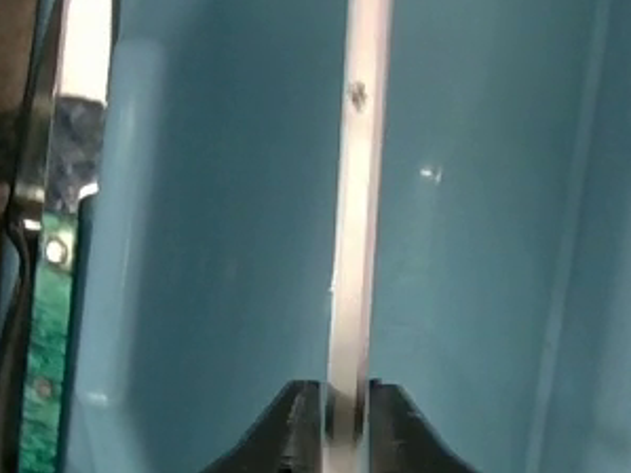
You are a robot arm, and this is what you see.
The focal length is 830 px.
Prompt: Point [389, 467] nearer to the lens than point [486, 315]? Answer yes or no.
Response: Yes.

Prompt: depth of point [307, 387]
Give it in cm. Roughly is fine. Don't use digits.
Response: Fourteen centimetres.

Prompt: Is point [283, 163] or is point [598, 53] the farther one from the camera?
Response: Point [283, 163].

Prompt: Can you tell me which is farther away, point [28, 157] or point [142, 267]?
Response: Point [28, 157].

